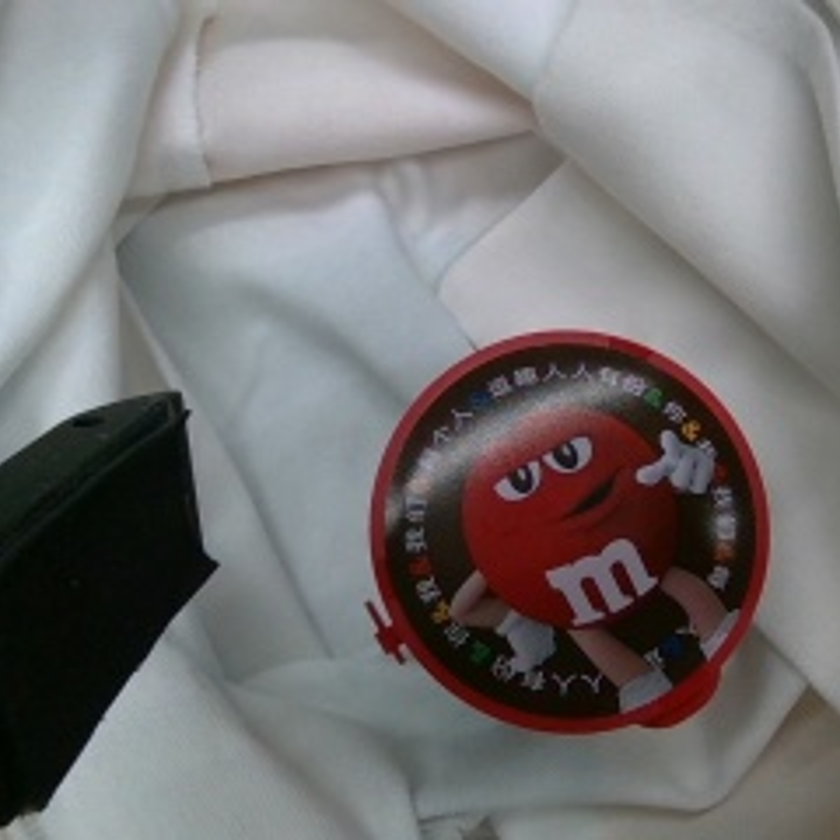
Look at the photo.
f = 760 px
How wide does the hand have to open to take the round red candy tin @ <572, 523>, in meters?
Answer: 0.063 m wide.
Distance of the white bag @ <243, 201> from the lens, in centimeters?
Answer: 20.8 cm from the camera.
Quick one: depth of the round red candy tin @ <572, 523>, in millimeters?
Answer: Around 118 mm.
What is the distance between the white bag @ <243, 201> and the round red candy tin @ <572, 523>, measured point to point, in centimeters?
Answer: Around 14.4 cm, point to point.
